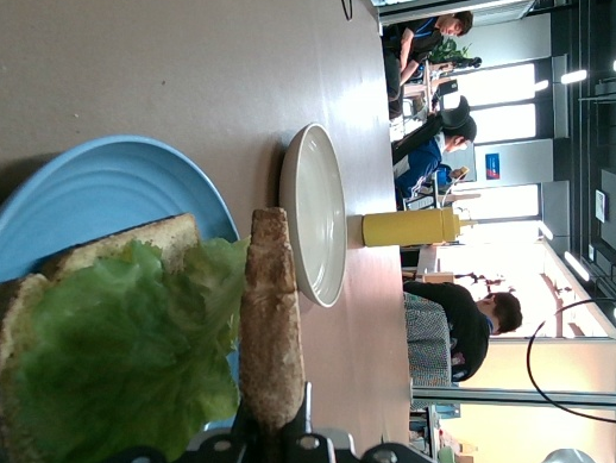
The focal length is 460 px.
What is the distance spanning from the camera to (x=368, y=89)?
3.504 feet

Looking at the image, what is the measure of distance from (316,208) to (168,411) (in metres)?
0.39

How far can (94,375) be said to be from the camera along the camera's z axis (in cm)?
17.2

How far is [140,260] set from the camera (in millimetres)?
201

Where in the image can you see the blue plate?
[79, 199]

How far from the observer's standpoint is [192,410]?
0.21 metres

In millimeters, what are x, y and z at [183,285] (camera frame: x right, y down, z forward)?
(-58, 25, 216)

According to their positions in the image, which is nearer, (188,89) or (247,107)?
(188,89)

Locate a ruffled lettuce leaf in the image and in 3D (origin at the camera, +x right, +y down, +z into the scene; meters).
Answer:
[125, 360], at (-0.073, 0.051, 0.182)

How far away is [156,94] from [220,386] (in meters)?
0.17

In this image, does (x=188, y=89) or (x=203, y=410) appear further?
(x=188, y=89)

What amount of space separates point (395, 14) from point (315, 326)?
112.8cm

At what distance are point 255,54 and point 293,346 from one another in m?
0.35

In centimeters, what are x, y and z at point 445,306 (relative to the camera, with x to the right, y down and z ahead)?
(66.2, 36.1, 221.8)

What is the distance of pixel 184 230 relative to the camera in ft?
0.84

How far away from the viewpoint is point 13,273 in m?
0.17

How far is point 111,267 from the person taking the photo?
0.19 metres

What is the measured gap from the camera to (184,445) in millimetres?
200

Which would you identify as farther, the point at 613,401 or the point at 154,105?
the point at 613,401
